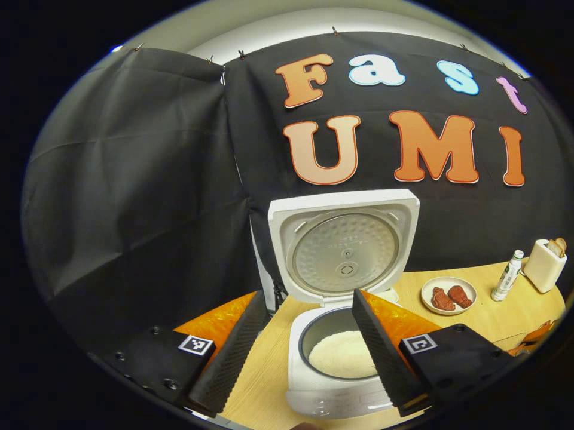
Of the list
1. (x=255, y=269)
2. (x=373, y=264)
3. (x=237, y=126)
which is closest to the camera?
(x=373, y=264)

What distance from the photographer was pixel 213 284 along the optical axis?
75.3 cm

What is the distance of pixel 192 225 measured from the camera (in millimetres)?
700

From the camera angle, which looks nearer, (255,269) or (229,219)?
(229,219)

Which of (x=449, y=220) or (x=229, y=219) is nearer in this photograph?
(x=449, y=220)

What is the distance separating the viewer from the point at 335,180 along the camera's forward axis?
76.1 cm

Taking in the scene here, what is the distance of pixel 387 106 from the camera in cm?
54.6

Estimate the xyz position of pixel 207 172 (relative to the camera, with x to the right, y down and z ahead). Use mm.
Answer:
(-360, -212, 785)

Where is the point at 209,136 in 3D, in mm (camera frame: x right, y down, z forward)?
(-379, -423, 793)

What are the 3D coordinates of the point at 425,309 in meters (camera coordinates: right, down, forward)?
(0.408, 0.329, 0.396)

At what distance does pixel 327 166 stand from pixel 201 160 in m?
0.550

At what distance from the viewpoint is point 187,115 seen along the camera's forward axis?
2.158ft

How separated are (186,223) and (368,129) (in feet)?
2.668

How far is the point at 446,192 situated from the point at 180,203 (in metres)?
0.993

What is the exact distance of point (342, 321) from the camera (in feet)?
1.127

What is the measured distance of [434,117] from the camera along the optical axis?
1.498 feet

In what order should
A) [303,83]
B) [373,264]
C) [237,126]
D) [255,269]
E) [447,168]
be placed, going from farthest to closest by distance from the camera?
[255,269] > [237,126] > [303,83] > [447,168] > [373,264]

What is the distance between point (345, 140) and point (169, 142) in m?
0.693

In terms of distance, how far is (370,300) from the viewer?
0.115m

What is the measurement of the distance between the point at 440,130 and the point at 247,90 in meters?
0.974

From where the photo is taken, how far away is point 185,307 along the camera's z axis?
0.593 meters

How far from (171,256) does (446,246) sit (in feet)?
3.413

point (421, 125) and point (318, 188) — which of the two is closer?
point (421, 125)
